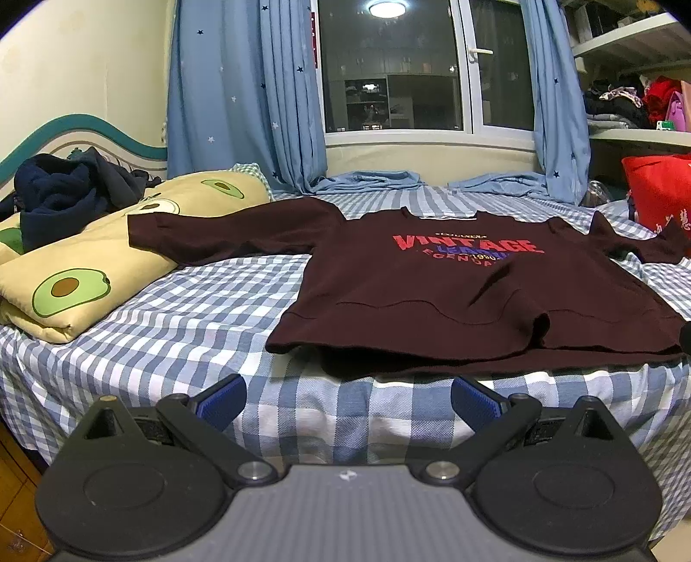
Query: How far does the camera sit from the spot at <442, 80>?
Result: 1405 millimeters
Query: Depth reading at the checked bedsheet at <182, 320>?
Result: 345 millimeters
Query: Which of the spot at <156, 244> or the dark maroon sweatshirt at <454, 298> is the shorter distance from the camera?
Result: The dark maroon sweatshirt at <454, 298>
